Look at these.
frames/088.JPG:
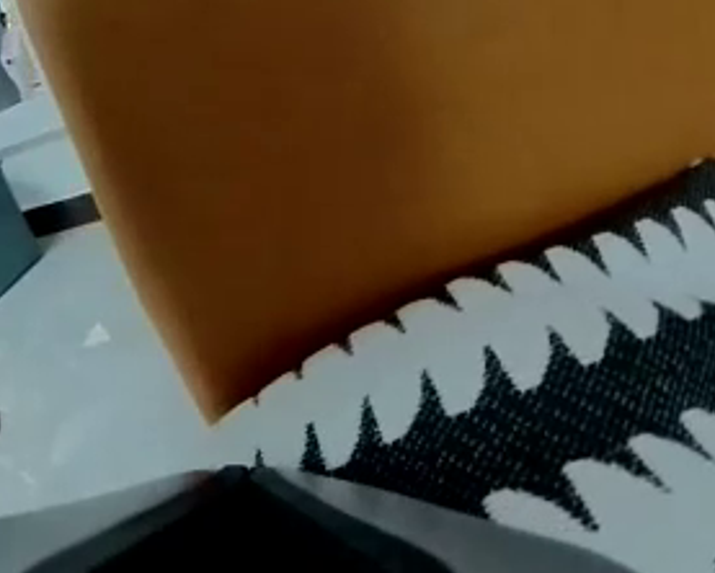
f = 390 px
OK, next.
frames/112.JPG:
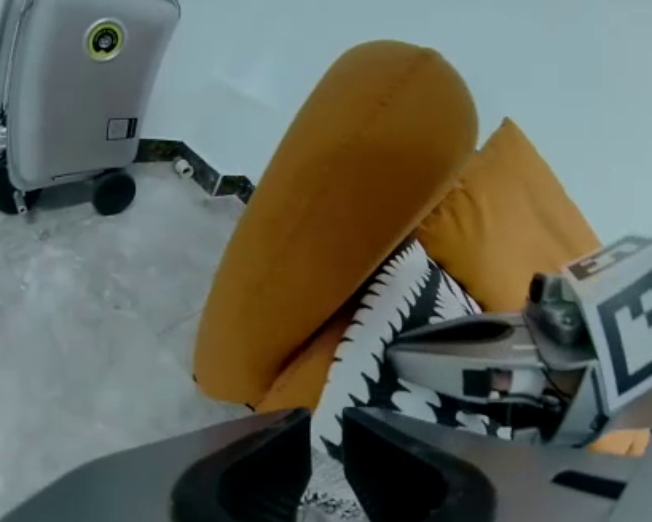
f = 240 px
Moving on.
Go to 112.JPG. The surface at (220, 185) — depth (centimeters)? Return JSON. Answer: {"result_cm": 89.9}
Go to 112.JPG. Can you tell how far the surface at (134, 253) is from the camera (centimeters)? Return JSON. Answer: {"result_cm": 50.5}
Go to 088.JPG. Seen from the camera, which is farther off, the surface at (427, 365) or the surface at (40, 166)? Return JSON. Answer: {"result": "surface at (40, 166)"}
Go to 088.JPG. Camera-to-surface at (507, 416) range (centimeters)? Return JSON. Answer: {"result_cm": 11.7}
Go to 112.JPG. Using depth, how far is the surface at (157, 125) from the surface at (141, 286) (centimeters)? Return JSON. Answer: {"result_cm": 61.8}
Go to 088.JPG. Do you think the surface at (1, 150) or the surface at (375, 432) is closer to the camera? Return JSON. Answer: {"result": "surface at (375, 432)"}
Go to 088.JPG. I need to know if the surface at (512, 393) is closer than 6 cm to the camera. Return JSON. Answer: {"result": false}
